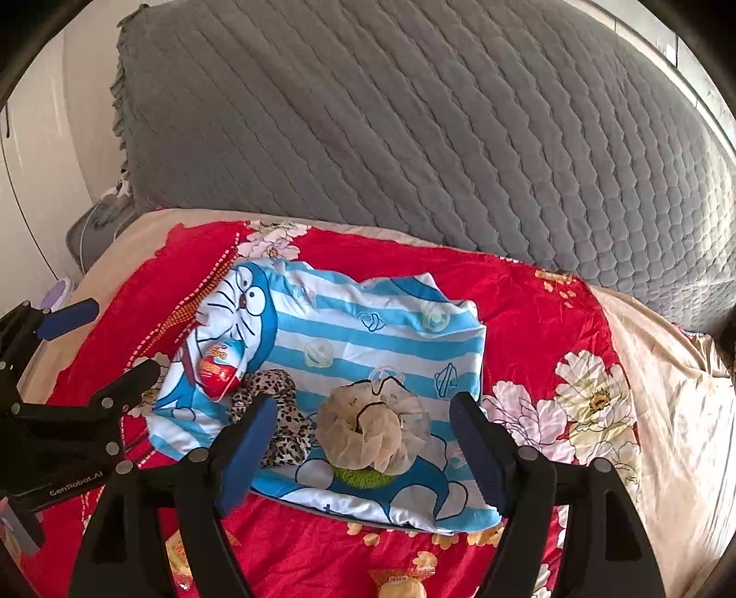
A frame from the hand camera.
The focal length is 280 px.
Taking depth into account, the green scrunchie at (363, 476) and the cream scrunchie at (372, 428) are 54 millimetres apart.
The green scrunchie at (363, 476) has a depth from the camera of 211 millimetres.
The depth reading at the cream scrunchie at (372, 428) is 196 millimetres.
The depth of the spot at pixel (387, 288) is 315 millimetres.
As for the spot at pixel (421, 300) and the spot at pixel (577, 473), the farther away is the spot at pixel (421, 300).
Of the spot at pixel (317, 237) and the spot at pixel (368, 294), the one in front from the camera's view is the spot at pixel (368, 294).
